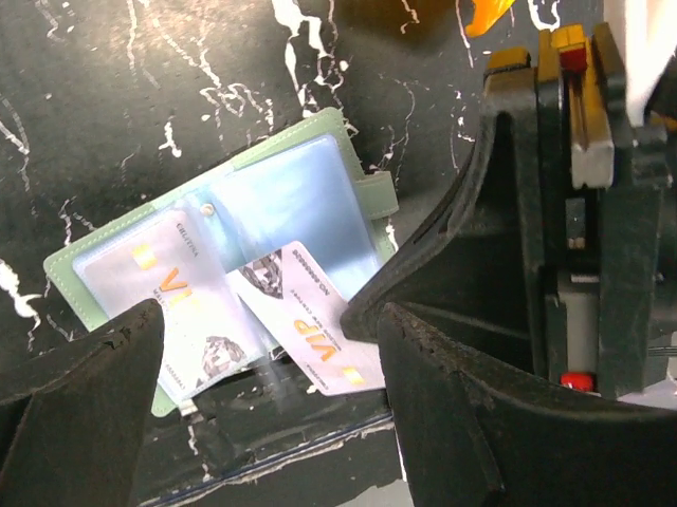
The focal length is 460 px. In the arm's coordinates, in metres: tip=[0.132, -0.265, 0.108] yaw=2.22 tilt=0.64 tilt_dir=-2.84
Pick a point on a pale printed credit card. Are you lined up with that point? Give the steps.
Pale printed credit card: at (282, 285)
Going straight down, the gripper lands at: (229, 249)
Error right in the picture ≈ 0.022 m
Error up in the picture ≈ -0.013 m
Picture right, in the arm's axes = (cos(yaw), sin(yaw)) = (cos(2.22), sin(2.22)) = (-0.605, 0.797)
Picture up, in the arm's axes = (-sin(yaw), cos(yaw)) = (-0.797, -0.605)
Move = error right · picture right + error up · picture up = 0.022 · (-0.605, 0.797) + (-0.013) · (-0.797, -0.605) = (-0.003, 0.025) m
New position = tip + move = (0.132, -0.265) + (-0.003, 0.025) = (0.129, -0.240) m
Length of the move = √((-0.003)² + 0.025²) = 0.025 m
Lined up (within 0.02 m)? 0.025 ≥ 0.02, so no
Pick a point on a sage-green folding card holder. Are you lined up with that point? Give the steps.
Sage-green folding card holder: at (372, 185)
Going straight down, the gripper lands at: (229, 249)
Error right in the picture ≈ 0.073 m
Error up in the picture ≈ 0.030 m
Picture right, in the arm's axes = (cos(yaw), sin(yaw)) = (cos(2.22), sin(2.22)) = (-0.605, 0.797)
Picture up, in the arm's axes = (-sin(yaw), cos(yaw)) = (-0.797, -0.605)
Move = error right · picture right + error up · picture up = 0.073 · (-0.605, 0.797) + 0.030 · (-0.797, -0.605) = (-0.068, 0.040) m
New position = tip + move = (0.132, -0.265) + (-0.068, 0.040) = (0.064, -0.225) m
Length of the move = √((-0.068)² + 0.040²) = 0.079 m
Lined up (within 0.02 m)? 0.079 ≥ 0.02, so no
